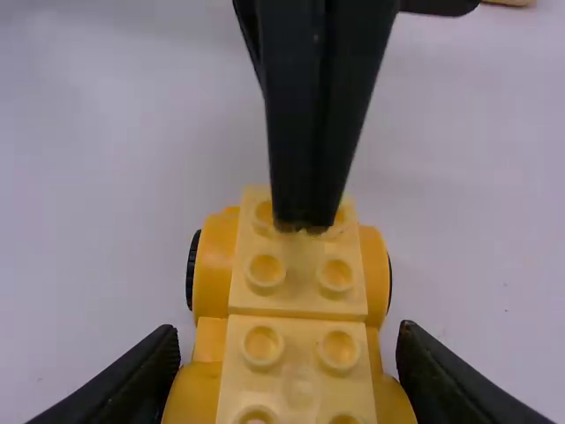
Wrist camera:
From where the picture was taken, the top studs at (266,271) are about 8.3 centimetres away.
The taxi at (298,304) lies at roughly 7.9 centimetres from the camera.
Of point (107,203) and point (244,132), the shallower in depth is point (107,203).
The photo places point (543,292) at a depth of 13.6 centimetres.
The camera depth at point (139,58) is 21.6 centimetres.
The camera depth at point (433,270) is 13.8 centimetres.
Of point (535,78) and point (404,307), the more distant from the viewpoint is point (535,78).
